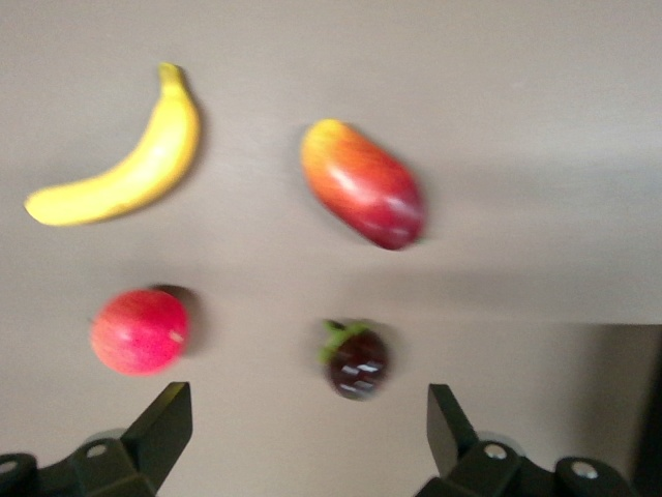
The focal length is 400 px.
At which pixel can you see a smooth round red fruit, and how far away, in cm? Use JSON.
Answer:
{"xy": [138, 331], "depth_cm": 33.0}

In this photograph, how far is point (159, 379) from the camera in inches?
16.34

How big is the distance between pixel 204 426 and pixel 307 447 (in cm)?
11.2

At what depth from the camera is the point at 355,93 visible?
33.8cm

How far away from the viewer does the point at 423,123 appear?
337 millimetres

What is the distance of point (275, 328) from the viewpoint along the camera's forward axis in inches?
15.32

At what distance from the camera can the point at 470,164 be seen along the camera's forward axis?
340 millimetres

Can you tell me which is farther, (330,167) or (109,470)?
(330,167)

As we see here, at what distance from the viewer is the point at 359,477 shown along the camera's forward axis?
0.415 metres

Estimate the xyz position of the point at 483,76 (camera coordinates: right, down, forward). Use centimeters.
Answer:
(12.2, -14.4, 32.5)

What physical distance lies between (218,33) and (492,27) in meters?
0.226

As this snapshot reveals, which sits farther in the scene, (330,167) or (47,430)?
(47,430)

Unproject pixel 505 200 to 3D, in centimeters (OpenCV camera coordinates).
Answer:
(14.7, -4.5, 34.3)

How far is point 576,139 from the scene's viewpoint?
12.90 inches

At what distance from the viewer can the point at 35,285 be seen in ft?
1.335

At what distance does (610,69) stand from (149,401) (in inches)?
20.65

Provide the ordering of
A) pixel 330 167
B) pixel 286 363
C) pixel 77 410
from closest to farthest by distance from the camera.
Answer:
pixel 330 167, pixel 286 363, pixel 77 410

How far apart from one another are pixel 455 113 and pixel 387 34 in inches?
3.35
